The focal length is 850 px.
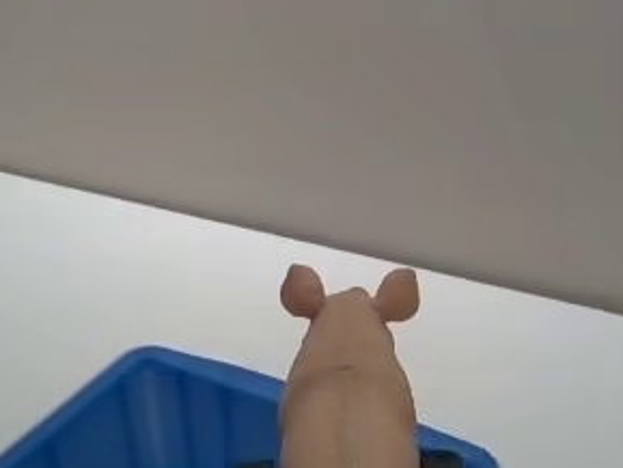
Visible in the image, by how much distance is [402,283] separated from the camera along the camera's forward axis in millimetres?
181

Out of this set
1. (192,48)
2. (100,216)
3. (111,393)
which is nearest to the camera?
(111,393)

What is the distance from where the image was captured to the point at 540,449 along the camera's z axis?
1.431 feet

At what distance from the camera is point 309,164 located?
0.616m

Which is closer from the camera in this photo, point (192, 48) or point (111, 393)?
point (111, 393)

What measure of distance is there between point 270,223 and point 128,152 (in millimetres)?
135

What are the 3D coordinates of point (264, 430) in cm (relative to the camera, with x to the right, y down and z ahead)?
(-2.1, 8.7, 37.4)

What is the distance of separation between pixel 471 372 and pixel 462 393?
0.070 feet

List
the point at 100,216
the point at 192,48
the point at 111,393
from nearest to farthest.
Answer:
1. the point at 111,393
2. the point at 192,48
3. the point at 100,216

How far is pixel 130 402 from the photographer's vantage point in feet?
1.279

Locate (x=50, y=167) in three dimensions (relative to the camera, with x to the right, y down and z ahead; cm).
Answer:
(-22.4, -5.7, 73.5)

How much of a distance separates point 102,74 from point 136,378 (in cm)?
34.6

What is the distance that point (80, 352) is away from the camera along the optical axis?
1.708ft

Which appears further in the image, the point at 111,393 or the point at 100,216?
the point at 100,216

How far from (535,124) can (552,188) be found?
4.4cm

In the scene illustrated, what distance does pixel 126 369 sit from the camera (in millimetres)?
385

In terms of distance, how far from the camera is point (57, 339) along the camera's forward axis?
1.746 ft

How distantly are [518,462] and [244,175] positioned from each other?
31.4 centimetres

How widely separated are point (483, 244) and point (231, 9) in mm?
237

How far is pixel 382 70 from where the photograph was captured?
0.560 m

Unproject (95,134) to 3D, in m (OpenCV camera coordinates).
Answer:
(-0.175, -0.080, 0.698)

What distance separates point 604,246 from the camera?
541mm
